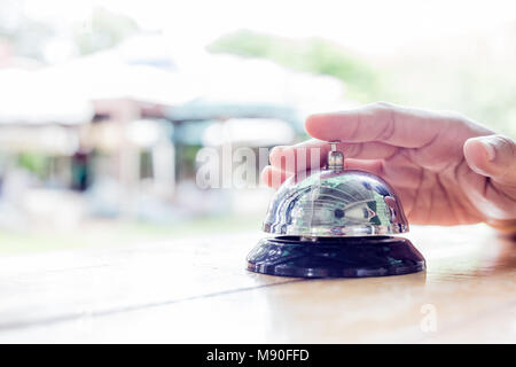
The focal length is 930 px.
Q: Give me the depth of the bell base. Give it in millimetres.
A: 433 millimeters.
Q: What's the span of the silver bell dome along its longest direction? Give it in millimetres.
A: 63 millimeters.
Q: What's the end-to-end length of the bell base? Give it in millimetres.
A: 82 millimeters.
